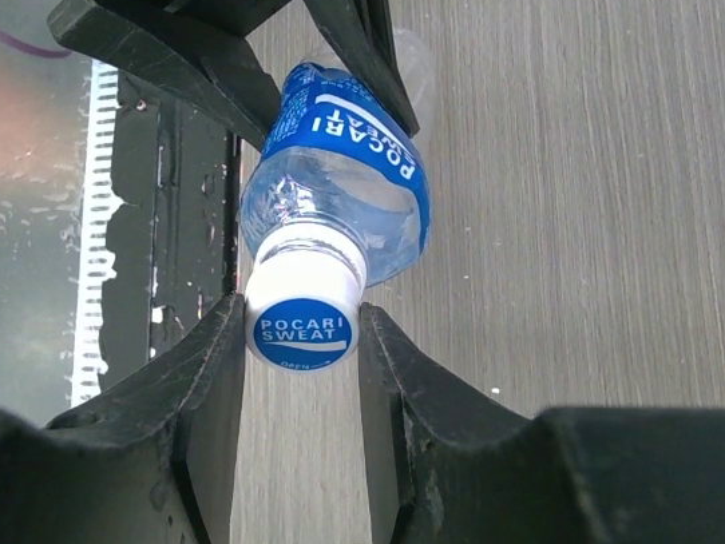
How far is the blue label at (304, 333) from me, looking through this camera in cm?
roughly 13.8 centimeters
Give me a length estimate for the white cap. I need it in cm.
roughly 4.0 centimeters
Planning a pinch grasp on the white cap: how wide is it in cm?
roughly 2.8 centimeters
